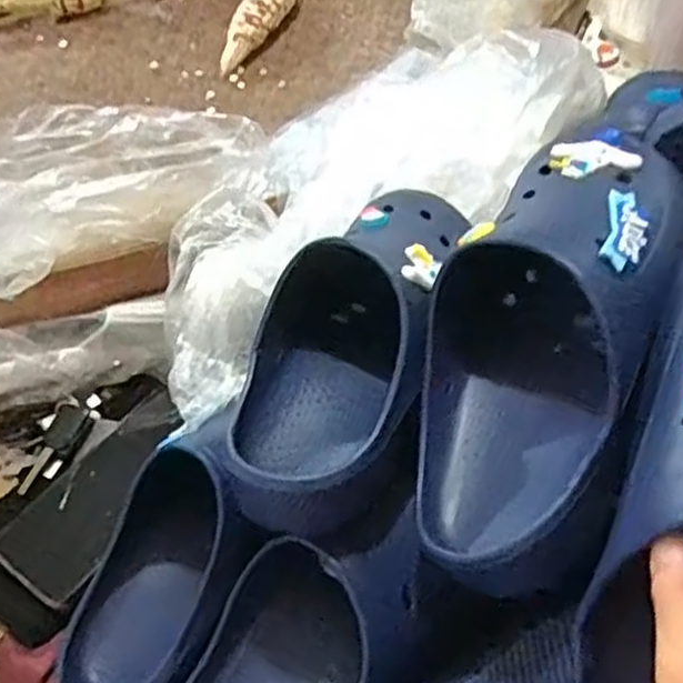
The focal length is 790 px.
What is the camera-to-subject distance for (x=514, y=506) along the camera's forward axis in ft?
1.307

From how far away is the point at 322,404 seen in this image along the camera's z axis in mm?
449

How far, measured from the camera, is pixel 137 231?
1.936 ft

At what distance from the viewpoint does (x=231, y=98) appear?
36.07 inches

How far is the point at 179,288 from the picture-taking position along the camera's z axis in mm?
561

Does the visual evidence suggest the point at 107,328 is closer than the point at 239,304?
No

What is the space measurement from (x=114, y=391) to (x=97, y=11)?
64.8 centimetres

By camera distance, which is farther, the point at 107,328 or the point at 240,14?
the point at 240,14

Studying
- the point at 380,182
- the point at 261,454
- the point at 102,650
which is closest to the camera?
the point at 261,454

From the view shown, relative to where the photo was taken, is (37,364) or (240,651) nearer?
(240,651)

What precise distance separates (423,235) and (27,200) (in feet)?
0.964

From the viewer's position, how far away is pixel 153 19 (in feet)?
3.413

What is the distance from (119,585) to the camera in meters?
0.503

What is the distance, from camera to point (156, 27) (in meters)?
1.033

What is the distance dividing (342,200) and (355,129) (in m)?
0.081

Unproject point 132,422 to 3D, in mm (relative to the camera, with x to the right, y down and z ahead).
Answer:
(-159, 62, 603)

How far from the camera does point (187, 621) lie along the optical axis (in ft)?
1.488

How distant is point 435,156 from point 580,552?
314 millimetres

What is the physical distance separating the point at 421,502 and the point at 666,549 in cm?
13.0

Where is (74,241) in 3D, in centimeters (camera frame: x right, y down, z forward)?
(-20.3, -7.6, 60.2)

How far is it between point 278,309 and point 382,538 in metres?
0.143

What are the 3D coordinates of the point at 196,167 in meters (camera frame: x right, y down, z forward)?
(-0.111, -0.133, 0.601)

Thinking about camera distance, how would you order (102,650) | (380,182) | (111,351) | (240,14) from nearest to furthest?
(102,650) → (380,182) → (111,351) → (240,14)
